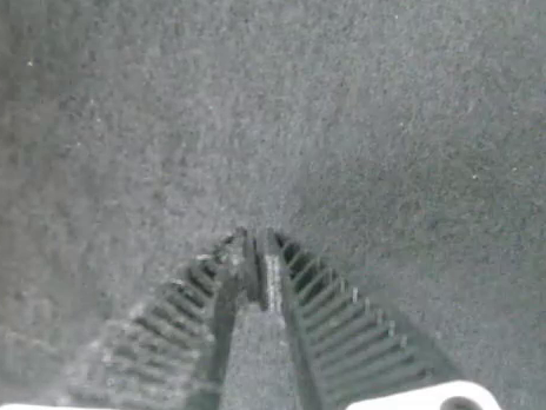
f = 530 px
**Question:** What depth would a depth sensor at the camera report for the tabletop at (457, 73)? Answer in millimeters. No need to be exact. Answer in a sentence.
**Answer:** Its depth is about 132 mm.

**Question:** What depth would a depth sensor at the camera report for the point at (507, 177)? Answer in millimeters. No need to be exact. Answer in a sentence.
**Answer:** Its depth is about 137 mm.

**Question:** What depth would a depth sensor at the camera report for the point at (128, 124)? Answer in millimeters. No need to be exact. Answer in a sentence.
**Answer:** Its depth is about 135 mm.

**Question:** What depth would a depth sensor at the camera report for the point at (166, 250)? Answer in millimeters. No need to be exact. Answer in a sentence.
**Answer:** Its depth is about 143 mm.

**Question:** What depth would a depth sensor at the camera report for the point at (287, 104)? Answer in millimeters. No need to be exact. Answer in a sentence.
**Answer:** Its depth is about 134 mm.

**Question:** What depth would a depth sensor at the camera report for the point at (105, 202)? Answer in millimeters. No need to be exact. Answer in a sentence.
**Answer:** Its depth is about 140 mm.

